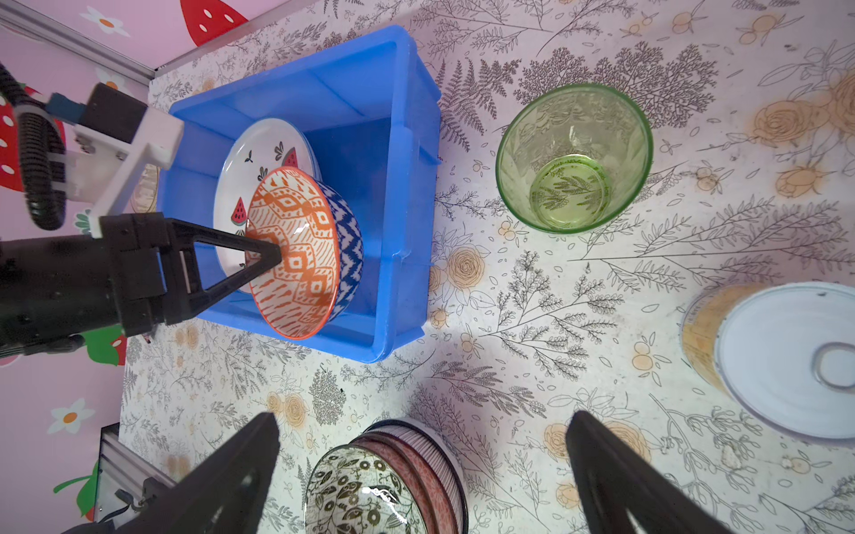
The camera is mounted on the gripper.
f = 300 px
(1) Suppose the image is cut in two down the middle and only the left piece is saved. Is the empty green tumbler seen at (573, 156) in the saved piece?
Solution: no
(2) Suppose a grasp at the current spot misses the empty green tumbler seen at (573, 156). Seen from the camera, which side of the empty grasp is the empty green tumbler seen at (573, 156) on, right or left?
Solution: right
